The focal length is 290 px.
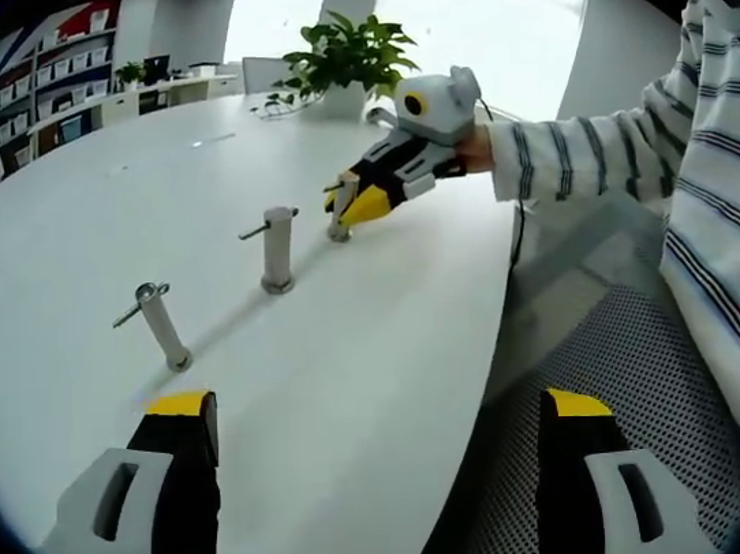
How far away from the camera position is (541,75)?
61.97 inches

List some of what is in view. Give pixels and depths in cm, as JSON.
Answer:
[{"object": "potted plant", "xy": [347, 59], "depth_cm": 66.6}]

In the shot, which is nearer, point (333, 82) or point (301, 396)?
point (301, 396)

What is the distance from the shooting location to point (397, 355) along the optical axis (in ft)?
0.649

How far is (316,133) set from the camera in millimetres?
601

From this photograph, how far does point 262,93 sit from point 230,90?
2.032 metres

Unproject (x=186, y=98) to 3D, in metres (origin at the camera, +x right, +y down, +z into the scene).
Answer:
(-2.169, -2.068, 2.385)

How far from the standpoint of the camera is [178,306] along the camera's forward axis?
184mm

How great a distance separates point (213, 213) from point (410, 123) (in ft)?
0.772

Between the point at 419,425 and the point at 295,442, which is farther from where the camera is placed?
the point at 419,425

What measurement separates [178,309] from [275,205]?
177 millimetres

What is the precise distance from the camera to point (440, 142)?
0.264 metres

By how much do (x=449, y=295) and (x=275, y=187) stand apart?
10.12 inches

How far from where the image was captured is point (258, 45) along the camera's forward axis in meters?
2.570

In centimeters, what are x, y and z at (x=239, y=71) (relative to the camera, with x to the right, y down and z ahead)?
(-178.9, -277.5, 288.3)

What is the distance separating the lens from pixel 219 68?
117.08 inches

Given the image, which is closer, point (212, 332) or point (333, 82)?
point (212, 332)

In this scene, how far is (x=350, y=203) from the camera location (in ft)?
0.887
